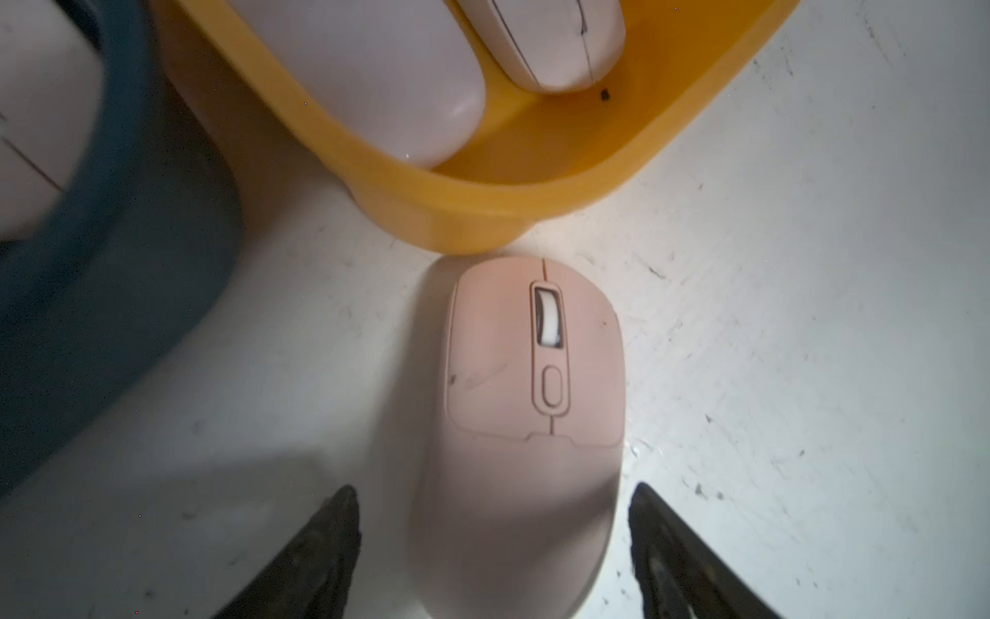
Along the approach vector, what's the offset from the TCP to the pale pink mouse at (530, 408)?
Something like 7 millimetres.
